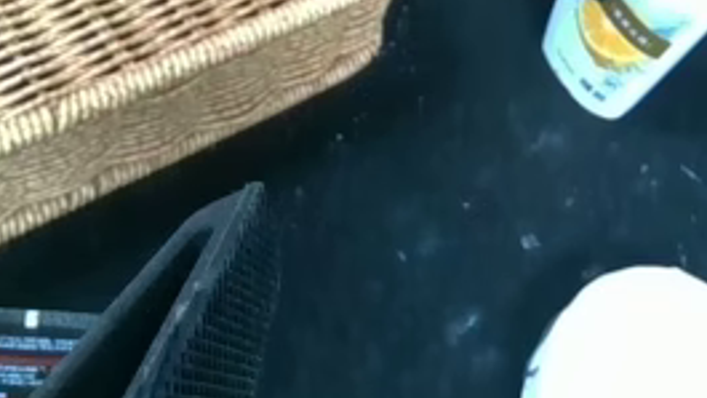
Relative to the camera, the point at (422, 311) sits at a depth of 32.6 cm.
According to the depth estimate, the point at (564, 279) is 34.1 cm from the camera.
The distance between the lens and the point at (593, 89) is 36.1 cm.
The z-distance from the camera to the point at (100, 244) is 31.6 cm.
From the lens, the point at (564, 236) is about 34.8 cm away.
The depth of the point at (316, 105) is 35.0 cm.
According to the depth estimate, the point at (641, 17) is 31.4 cm from the camera.
